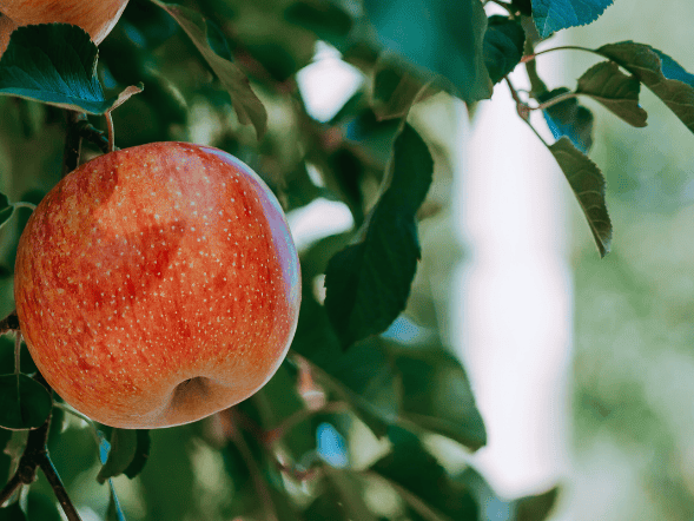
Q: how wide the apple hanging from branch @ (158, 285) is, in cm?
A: 8.2 centimeters
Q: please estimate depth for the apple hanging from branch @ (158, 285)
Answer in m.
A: 0.432 meters
